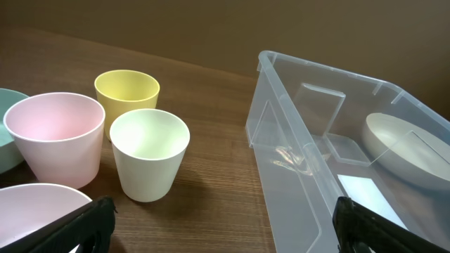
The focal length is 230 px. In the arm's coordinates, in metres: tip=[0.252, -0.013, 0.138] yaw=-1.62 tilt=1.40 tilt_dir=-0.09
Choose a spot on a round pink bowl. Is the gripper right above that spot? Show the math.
Round pink bowl: pixel (53, 121)
Where the gripper would land: below the picture
Error right in the picture ~ -0.164 m
Error up in the picture ~ 0.139 m
Picture right, in the arm's axes = (cos(yaw), sin(yaw)) = (cos(-1.62), sin(-1.62)) = (-0.049, -0.999)
Picture up, in the arm's axes = (-sin(yaw), cos(yaw)) = (0.999, -0.049)
Move = error right * picture right + error up * picture up = -0.164 * (-0.049, -0.999) + 0.139 * (0.999, -0.049) = (0.147, 0.157) m
Goal = tip + move = (0.252, -0.013) + (0.147, 0.157) = (0.399, 0.144) m
Distance to move = sqrt(0.147**2 + 0.157**2) = 0.215 m
Lined up (within 0.02 m)? 0.215 >= 0.02, so no
